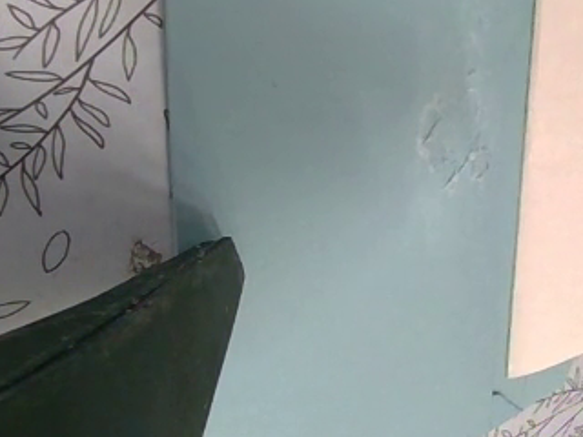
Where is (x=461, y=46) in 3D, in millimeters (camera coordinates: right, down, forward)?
(38, -39, 171)

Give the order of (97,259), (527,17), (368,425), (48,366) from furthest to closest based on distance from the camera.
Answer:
(368,425) > (527,17) > (97,259) > (48,366)

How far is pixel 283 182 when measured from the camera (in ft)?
0.527

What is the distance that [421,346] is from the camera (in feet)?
0.673

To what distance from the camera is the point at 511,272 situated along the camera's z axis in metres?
0.214

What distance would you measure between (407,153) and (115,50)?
6.9 centimetres

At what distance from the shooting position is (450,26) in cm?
16.7

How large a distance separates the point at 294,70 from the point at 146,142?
3.0 centimetres

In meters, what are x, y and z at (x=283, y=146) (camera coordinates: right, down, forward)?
(-0.001, -0.014, 0.157)

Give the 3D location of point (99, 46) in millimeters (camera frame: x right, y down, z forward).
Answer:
(-30, -28, 132)

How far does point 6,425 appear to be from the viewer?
3.39 inches

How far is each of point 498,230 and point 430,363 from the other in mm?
40

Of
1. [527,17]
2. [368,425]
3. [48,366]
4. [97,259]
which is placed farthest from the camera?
[368,425]

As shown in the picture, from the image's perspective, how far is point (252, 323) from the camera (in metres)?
0.171

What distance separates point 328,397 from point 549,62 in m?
0.099

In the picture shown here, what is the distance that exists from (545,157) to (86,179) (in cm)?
11.8

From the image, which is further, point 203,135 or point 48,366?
point 203,135

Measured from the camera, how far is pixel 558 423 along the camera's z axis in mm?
263

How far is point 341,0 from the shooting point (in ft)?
0.493

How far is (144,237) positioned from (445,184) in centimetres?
7.2

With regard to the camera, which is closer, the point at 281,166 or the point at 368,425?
the point at 281,166

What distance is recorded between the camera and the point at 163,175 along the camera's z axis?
0.482 ft

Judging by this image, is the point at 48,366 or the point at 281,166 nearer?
the point at 48,366
